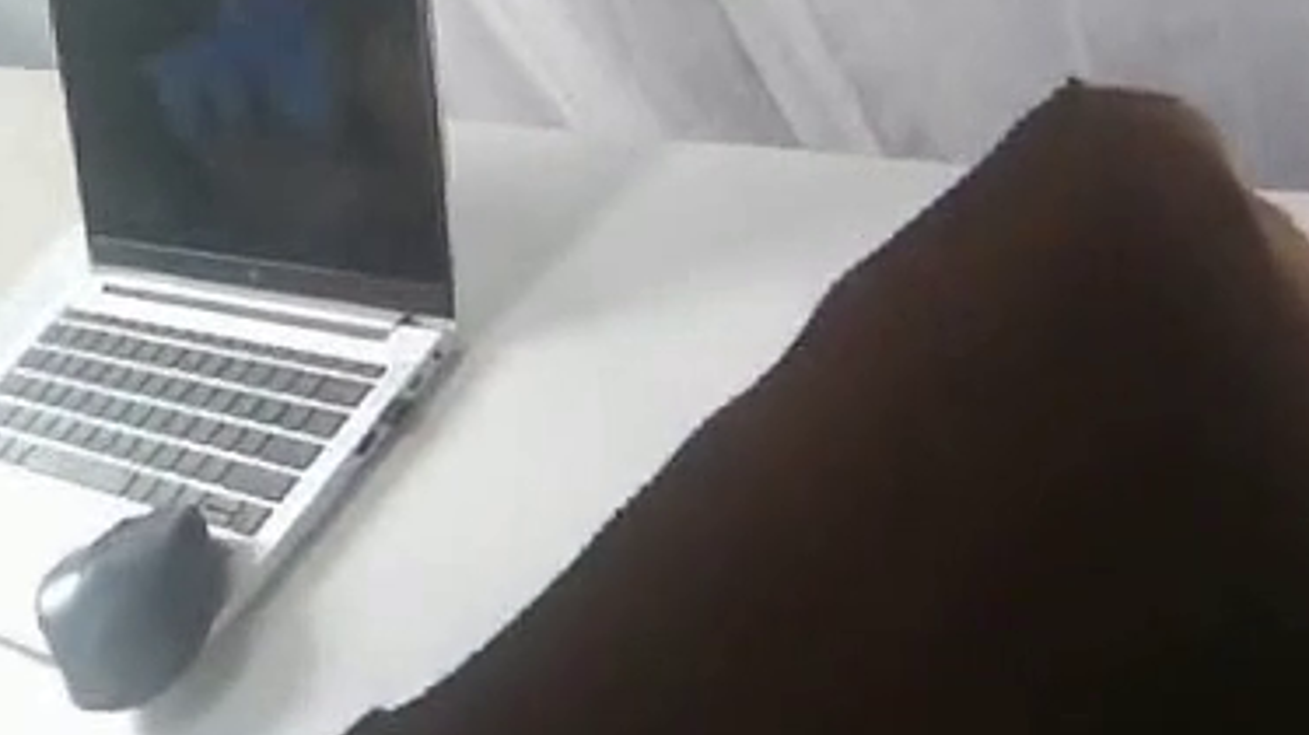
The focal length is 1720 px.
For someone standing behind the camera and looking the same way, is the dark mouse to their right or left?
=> left
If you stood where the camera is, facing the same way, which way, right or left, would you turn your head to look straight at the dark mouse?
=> left
